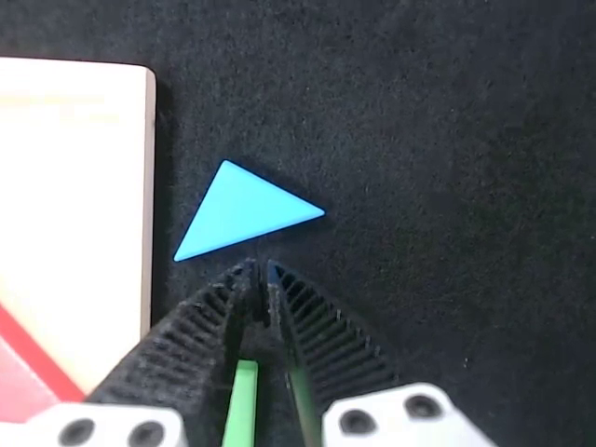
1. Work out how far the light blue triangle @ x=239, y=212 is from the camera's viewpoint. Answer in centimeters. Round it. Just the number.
13
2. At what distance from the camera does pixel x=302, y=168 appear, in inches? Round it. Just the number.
5
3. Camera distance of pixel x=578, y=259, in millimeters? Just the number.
136
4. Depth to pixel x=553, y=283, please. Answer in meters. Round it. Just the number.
0.14
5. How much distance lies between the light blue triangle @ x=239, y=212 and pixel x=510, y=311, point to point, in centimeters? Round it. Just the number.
9
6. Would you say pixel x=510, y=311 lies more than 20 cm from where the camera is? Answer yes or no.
No
